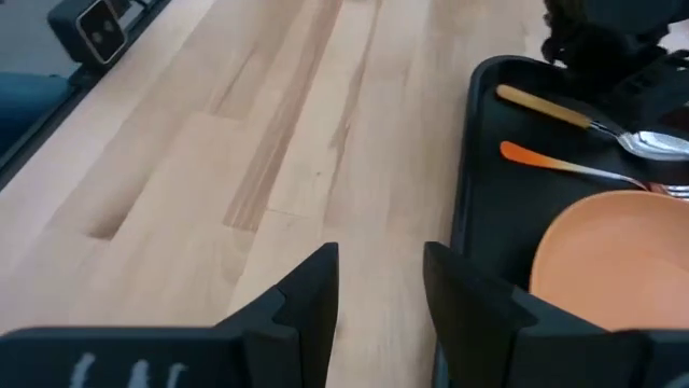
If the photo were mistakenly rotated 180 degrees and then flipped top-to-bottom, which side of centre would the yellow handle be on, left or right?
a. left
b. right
a. left

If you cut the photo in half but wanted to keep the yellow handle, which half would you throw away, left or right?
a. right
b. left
b. left

